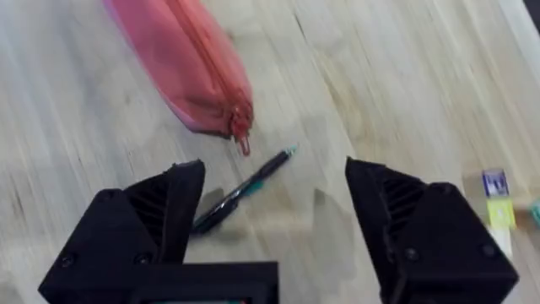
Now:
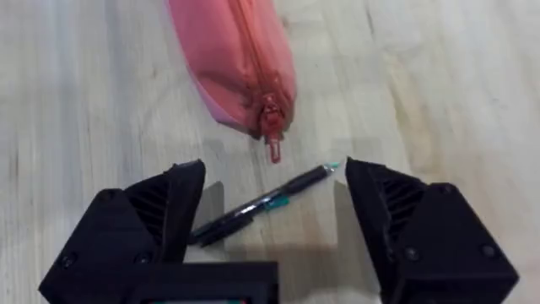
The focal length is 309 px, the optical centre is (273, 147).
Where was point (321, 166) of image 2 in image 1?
[283, 152]
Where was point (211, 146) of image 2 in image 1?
[190, 151]
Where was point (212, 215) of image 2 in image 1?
[205, 208]
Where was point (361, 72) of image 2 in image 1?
[300, 69]
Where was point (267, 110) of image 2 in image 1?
[235, 117]
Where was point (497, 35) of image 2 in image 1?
[396, 22]
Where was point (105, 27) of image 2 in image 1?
[70, 64]
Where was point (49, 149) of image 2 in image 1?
[46, 183]
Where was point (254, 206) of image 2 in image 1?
[237, 193]
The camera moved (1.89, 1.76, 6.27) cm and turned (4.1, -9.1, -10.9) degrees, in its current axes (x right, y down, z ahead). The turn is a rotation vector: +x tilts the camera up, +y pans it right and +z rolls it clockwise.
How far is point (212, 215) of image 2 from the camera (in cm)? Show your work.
In image 1: (205, 208)
Lens distortion: small
Without the rotation = (205, 208) rotated by (-4.1, 9.1, 10.9) degrees = (242, 220)
Disparity in x = 242 - 212 = 30 px
Pixels from centre = 242 - 273 = -31 px
Depth = (focal length * move right - pixels from centre * move ahead) / disparity = (309 * 1.89 - (-31) * 6.27) / 30 = (584.01 - (-194.37)) / 30 = 778.38 / 30 = 25.9 cm
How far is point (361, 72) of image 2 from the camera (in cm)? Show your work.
In image 1: (300, 69)
Lens distortion: small
Without the rotation = (300, 69) rotated by (-4.1, 9.1, 10.9) degrees = (362, 101)
Disparity in y = 101 - 72 = 29 px
Pixels from centre = 101 - 147 = -46 px
Depth = (focal length * move down - pixels from centre * move ahead) / disparity = (309 * 1.76 - (-46) * 6.27) / 29 = (543.84 - (-288.42)) / 29 = 832.26 / 29 = 28.7 cm
